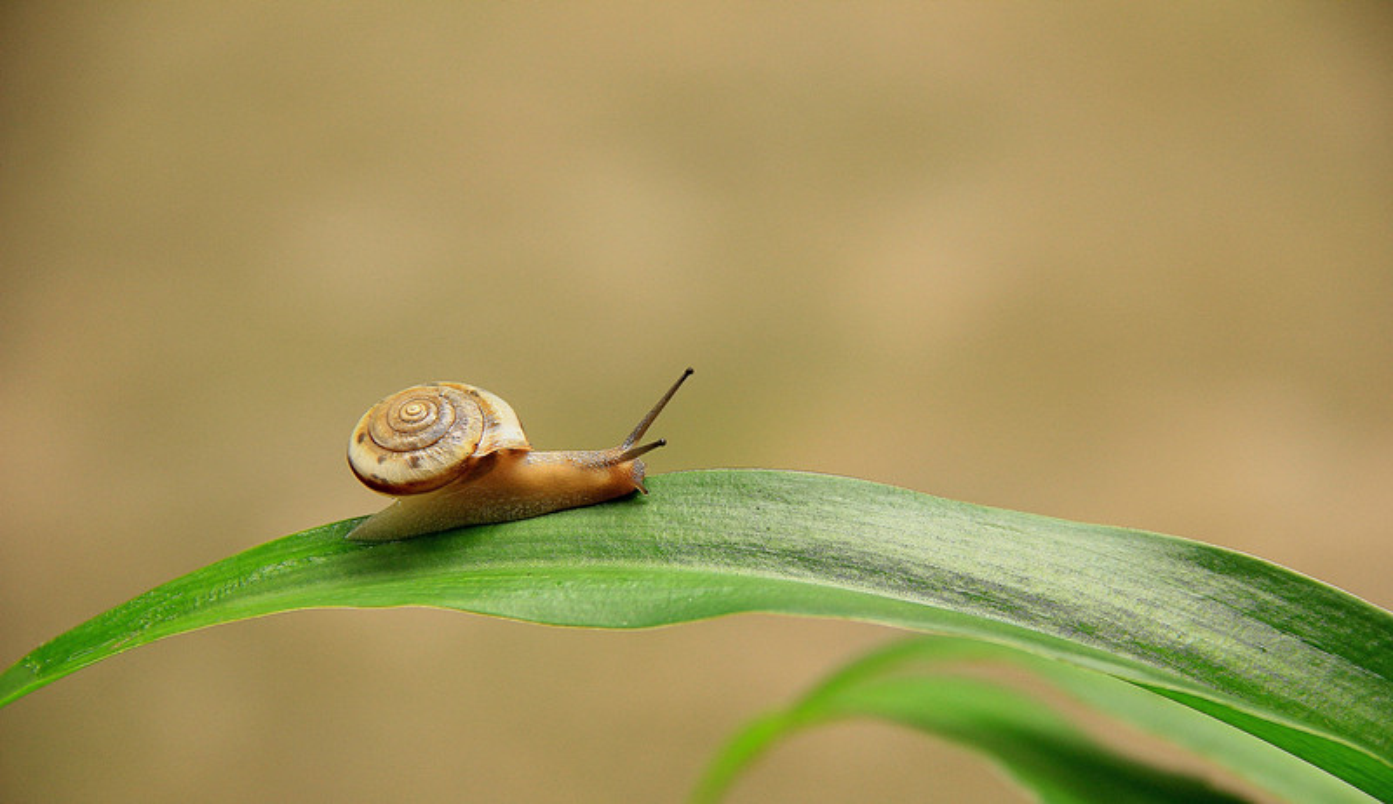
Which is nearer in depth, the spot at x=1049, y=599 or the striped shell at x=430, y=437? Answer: spot at x=1049, y=599
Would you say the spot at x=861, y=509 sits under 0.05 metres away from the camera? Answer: no
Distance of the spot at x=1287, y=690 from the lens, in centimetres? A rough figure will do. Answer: 7
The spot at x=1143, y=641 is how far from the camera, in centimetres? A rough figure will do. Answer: 7
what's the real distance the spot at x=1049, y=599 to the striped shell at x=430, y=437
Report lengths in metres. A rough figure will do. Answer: 0.05
